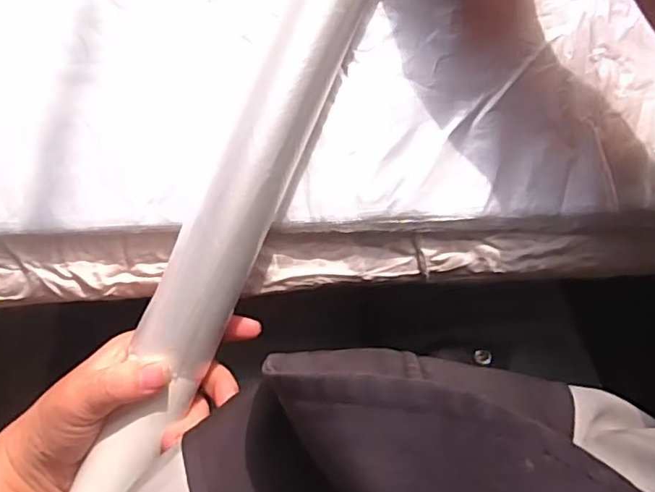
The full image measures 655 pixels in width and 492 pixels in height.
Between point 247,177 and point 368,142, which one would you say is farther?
point 368,142

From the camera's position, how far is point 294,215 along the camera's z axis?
1.032 ft

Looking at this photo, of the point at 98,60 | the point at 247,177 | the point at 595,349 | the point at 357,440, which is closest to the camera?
the point at 357,440

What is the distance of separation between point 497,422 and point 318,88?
19.2 cm

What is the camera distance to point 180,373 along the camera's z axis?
277 millimetres

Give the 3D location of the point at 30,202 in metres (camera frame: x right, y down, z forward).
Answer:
(-0.165, -0.024, 0.302)

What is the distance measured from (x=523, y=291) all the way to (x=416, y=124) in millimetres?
233

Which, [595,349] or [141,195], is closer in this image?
[141,195]

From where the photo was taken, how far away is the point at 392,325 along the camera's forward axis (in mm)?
481

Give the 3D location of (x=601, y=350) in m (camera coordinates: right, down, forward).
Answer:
(0.210, 0.080, 0.463)

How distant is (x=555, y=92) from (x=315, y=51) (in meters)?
0.143

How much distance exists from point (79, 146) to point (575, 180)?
27.8 cm

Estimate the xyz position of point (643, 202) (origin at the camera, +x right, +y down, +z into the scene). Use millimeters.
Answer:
(175, -25, 332)

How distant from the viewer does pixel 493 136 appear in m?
0.326

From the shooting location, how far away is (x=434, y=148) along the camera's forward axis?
1.053 ft

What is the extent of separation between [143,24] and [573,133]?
249 millimetres

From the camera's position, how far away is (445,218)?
319 millimetres

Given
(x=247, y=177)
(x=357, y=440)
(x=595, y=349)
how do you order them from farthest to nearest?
1. (x=595, y=349)
2. (x=247, y=177)
3. (x=357, y=440)

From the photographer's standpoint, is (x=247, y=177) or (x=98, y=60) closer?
(x=247, y=177)

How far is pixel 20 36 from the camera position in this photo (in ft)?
0.975

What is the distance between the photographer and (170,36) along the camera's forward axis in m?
0.309

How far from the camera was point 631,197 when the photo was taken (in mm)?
330

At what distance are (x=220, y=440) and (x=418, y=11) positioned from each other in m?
0.249
